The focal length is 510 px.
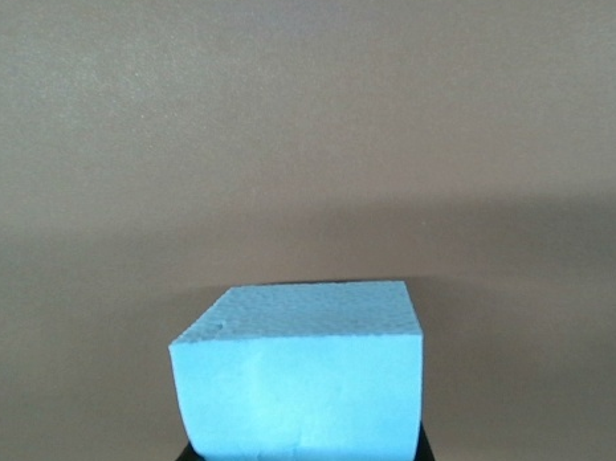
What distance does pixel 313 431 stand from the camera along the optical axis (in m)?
0.121

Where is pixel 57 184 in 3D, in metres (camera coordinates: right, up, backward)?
(-0.095, 0.017, -0.205)

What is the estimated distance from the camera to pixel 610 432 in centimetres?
19.6

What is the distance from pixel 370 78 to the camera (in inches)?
7.35

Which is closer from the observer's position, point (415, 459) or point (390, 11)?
point (415, 459)

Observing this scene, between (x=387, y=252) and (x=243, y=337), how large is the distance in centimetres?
8.8

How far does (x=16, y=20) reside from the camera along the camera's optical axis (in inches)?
7.75

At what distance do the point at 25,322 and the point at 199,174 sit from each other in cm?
9.5

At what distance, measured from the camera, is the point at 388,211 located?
0.632 feet

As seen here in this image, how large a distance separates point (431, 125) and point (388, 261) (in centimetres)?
5.3

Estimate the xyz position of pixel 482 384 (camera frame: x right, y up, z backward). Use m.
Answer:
(0.071, -0.062, -0.199)

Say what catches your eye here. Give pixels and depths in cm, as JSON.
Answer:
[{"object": "blue block", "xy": [300, 400], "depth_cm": 12.0}]

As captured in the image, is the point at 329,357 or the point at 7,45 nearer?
the point at 329,357

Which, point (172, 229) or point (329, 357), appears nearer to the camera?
point (329, 357)

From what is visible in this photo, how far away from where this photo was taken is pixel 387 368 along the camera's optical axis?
117 millimetres

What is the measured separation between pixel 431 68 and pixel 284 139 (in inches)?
2.33

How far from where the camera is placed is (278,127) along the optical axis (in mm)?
193

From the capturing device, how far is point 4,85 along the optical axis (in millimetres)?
201
